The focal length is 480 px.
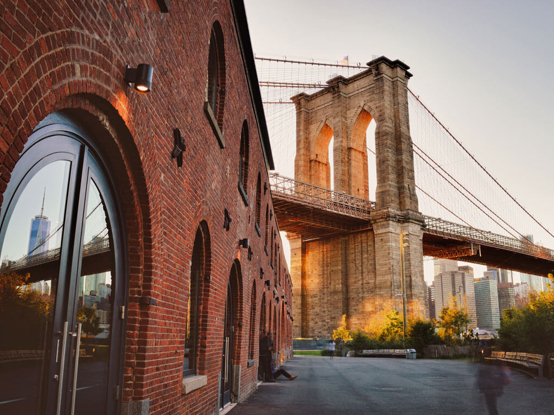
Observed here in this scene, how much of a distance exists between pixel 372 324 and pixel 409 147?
627 inches

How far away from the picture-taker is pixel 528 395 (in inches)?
369

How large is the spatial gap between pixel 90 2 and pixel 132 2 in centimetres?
76

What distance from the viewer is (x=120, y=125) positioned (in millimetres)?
3620

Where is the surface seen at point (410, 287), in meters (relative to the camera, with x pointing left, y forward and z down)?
(-10.63, 37.70, 6.36)

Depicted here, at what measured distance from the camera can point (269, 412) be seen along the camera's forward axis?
7.80 metres

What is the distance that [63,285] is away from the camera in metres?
3.15

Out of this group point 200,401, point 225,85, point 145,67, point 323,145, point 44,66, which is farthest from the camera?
point 323,145

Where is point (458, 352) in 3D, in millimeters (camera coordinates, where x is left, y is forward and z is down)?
(-11397, 29479, 9067)

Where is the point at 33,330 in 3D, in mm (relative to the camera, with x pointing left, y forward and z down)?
(1409, 2822, 715)

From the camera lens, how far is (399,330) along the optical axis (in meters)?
33.0

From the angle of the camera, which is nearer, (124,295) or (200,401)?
(124,295)

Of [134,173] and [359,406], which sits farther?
[359,406]

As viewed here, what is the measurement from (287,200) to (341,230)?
9014 millimetres

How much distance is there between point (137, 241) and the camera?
4137 millimetres

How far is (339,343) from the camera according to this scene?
3752 centimetres

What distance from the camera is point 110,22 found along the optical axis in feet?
10.7

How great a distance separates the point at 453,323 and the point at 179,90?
34.4m

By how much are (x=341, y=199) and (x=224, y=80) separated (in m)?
32.9

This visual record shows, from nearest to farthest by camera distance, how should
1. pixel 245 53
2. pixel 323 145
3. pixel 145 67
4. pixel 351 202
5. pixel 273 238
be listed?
pixel 145 67 < pixel 245 53 < pixel 273 238 < pixel 351 202 < pixel 323 145

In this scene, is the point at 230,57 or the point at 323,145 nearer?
the point at 230,57

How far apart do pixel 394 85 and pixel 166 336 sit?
4251cm

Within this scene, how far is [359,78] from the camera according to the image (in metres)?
46.4
